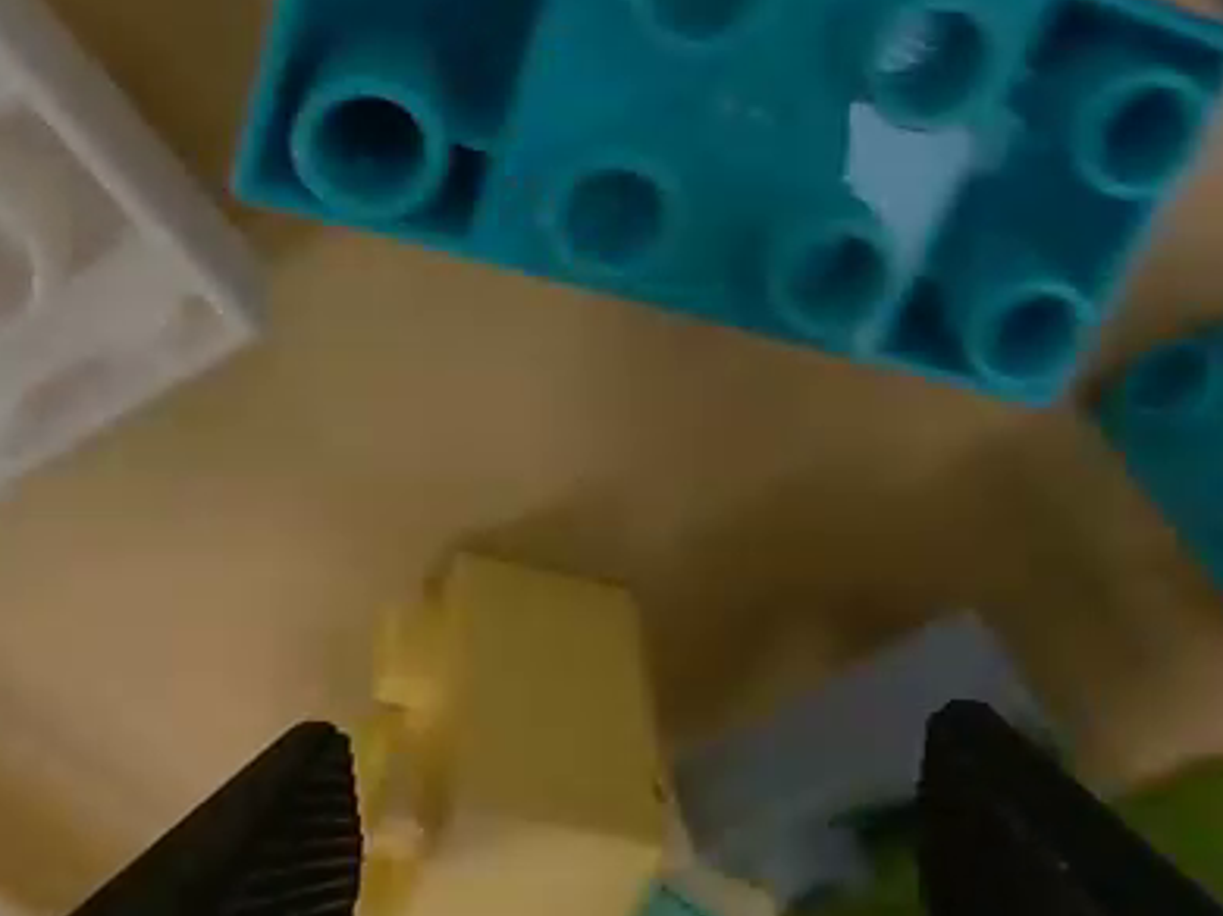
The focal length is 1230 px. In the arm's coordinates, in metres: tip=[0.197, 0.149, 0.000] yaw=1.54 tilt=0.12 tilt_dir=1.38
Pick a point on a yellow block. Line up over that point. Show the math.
Yellow block: pixel (515, 832)
Spot straight below the gripper: (613, 509)
Error right in the image ~ -0.012 m
Error up in the image ~ -0.011 m
Image right, in the arm's axes = (cos(yaw), sin(yaw)) = (cos(1.54), sin(1.54)) = (0.031, 1.000)
Image up, in the arm's axes = (-sin(yaw), cos(yaw)) = (-1.000, 0.031)
Move = error right * image right + error up * image up = -0.012 * (0.031, 1.000) + (-0.011) * (-1.000, 0.031) = (0.011, -0.012) m
New position = tip + move = (0.197, 0.149) + (0.011, -0.012) = (0.208, 0.137) m
Distance to move = sqrt(0.011**2 + (-0.012)**2) = 0.016 m
Already lined up (within 0.02 m)? 0.016 < 0.02, so yes
